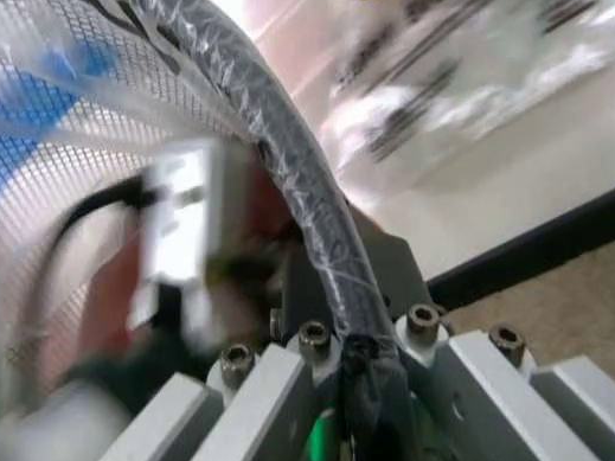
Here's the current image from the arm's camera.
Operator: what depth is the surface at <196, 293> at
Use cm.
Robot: I'd estimate 16.7 cm.
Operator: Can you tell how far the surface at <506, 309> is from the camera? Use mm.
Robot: The surface at <506, 309> sits about 498 mm away.
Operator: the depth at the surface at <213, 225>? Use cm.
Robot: It's about 16.6 cm away.
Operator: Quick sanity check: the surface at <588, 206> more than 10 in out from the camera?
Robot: yes
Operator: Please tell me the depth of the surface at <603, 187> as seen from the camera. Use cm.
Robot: Somewhere near 42.6 cm.
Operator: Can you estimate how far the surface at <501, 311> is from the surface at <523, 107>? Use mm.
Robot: They're about 218 mm apart.
